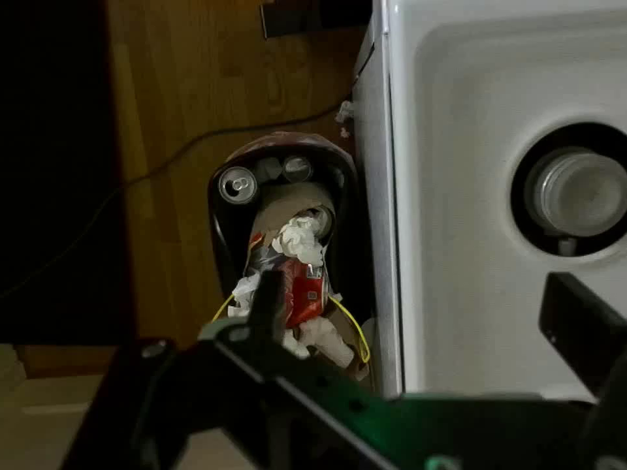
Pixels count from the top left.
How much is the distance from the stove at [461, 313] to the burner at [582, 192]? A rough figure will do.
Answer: ~0.13 m
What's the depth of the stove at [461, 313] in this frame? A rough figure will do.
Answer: About 0.38 m.
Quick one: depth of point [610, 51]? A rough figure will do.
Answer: That's 0.33 m.
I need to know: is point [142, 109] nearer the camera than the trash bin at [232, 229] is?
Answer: no
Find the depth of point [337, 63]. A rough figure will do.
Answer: Its depth is about 1.17 m.
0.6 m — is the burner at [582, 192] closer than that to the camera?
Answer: yes
